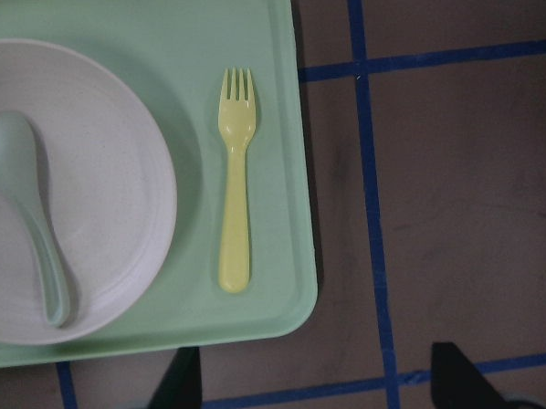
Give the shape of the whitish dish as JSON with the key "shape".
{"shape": "round"}
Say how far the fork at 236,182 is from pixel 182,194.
~4.1 cm
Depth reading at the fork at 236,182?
~30.2 cm
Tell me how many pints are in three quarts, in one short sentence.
There are six pints in three quarts.
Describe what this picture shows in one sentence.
A pale green tray holding a yellow fork and a round whitish dish with a light green spoon in it sits on a brown surface marked with a grid of dark blue lines.
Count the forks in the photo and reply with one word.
One
